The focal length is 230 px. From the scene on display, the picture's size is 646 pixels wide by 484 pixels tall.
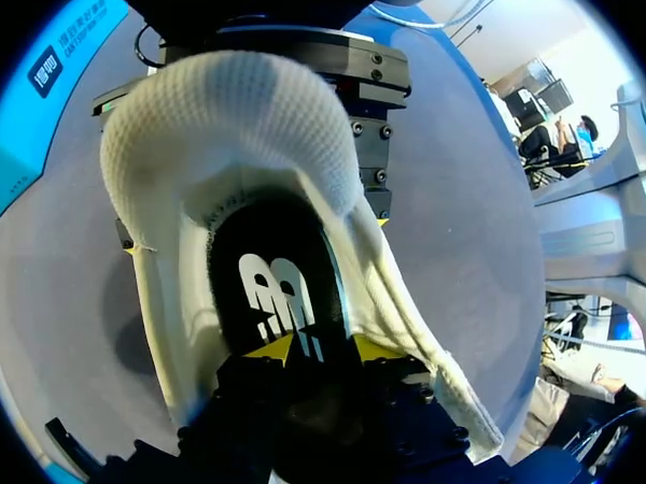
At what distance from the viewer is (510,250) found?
0.208m

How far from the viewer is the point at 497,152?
230mm

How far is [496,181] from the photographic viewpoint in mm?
216

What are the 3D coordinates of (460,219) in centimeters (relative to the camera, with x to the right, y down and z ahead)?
(12.7, -2.1, 18.4)

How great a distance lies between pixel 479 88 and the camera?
25.6 cm

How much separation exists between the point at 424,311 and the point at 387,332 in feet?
0.295

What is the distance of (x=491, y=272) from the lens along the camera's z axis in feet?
0.626

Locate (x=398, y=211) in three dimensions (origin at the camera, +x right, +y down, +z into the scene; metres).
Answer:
(0.057, -0.023, 0.165)

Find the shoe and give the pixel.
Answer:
(220, 127)

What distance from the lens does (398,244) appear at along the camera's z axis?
0.161 meters

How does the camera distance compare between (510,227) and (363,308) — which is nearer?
(363,308)

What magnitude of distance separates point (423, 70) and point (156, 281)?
343mm

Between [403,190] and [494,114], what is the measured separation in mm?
295

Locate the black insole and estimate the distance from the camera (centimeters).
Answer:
(278,278), 9.9 centimeters

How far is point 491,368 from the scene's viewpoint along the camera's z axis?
7.11 inches

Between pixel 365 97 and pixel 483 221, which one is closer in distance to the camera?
pixel 365 97

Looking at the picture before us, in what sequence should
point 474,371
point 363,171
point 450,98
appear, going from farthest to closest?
point 450,98 > point 474,371 > point 363,171

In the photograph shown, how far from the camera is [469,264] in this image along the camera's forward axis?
0.181 m

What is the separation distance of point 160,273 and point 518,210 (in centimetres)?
37.5
